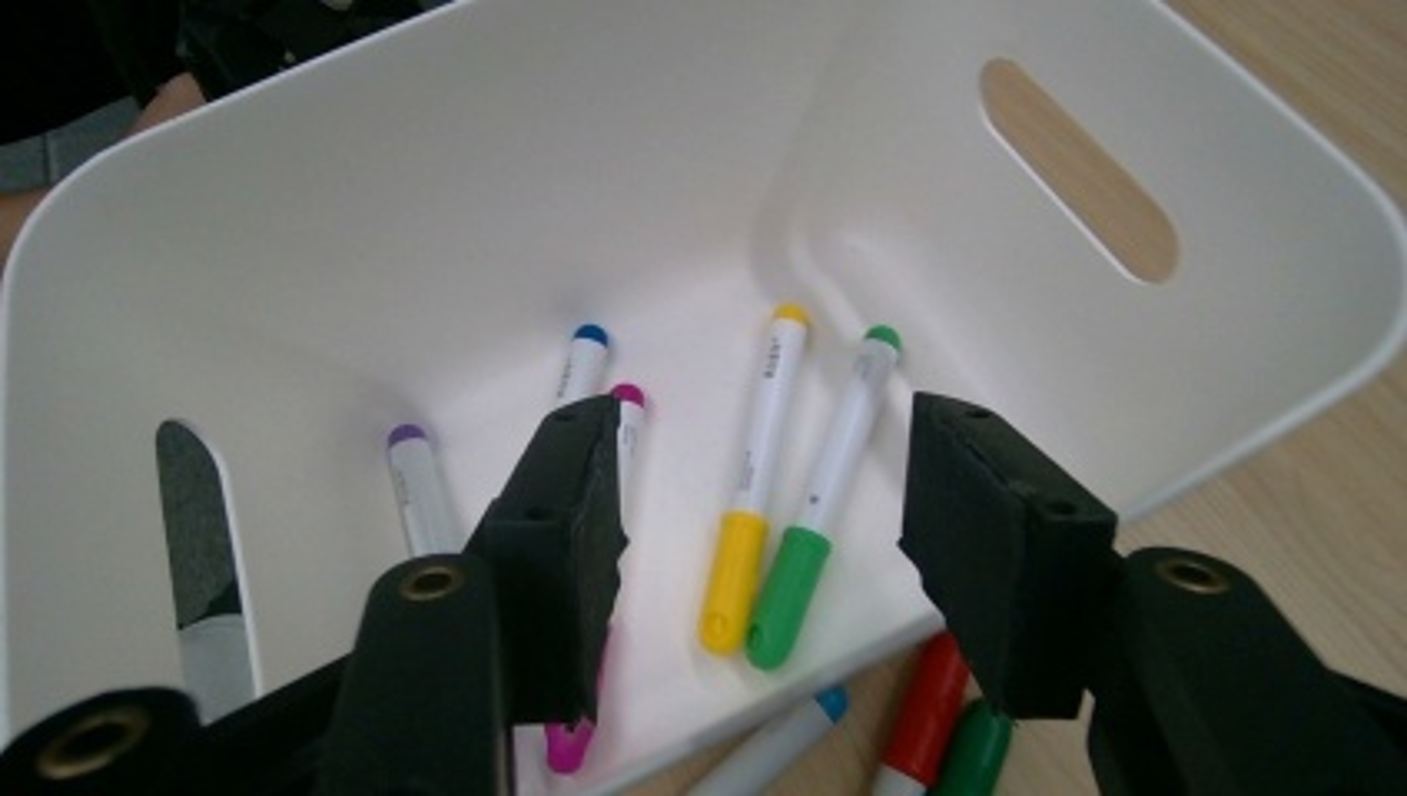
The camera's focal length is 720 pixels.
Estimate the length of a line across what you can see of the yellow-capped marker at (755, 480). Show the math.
Physical span ≈ 13.4 cm
Opposite edges: (717, 652), (794, 306)
Span in the image = √((794 - 717)² + (652 - 306)²) = 354 px
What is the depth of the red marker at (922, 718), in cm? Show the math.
Physical span ≈ 1.6 cm
Opposite edges: (900, 710), (950, 728)
Span in the image = √((950 - 900)² + (728 - 710)²) = 53 px
Depth = focal length × physical span / span in the image = 720 × 1.6 / 53 = 21.7 cm
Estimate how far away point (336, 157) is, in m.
0.200
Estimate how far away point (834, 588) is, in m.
0.253
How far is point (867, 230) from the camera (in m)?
0.294
